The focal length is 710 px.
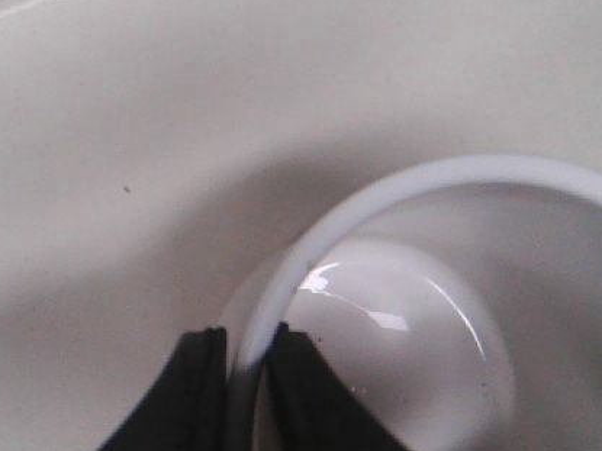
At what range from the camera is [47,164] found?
0.20 m

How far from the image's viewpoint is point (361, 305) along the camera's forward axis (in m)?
0.19

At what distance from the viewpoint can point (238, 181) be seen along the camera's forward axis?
0.21 metres

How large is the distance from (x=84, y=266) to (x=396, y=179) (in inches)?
4.33

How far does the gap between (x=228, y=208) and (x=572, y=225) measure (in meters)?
0.10

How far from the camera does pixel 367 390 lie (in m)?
0.19

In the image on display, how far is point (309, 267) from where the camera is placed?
0.12 meters

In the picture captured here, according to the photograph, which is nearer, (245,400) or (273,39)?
(245,400)

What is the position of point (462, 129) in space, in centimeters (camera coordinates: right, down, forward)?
(4.9, -3.0, 22.4)

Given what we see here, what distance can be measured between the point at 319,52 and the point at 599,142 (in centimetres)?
9.2

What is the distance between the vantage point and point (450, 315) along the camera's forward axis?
0.19 metres

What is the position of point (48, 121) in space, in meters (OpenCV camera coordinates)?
(-0.073, -0.030, 0.202)

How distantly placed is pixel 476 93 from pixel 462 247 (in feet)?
0.25

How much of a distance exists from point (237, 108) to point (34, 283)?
3.07 inches

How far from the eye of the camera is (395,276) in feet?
0.61

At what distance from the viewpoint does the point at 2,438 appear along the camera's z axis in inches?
7.20

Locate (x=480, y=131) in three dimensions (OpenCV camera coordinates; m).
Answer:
(0.055, -0.029, 0.225)

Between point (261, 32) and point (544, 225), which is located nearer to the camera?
point (544, 225)

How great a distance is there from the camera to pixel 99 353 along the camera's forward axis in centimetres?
19.2

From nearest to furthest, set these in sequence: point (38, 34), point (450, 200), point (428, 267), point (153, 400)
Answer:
point (153, 400)
point (450, 200)
point (428, 267)
point (38, 34)

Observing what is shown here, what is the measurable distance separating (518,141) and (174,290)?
0.12 metres

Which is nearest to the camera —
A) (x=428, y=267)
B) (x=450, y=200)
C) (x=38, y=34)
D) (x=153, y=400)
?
(x=153, y=400)

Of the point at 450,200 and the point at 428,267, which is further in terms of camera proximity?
the point at 428,267
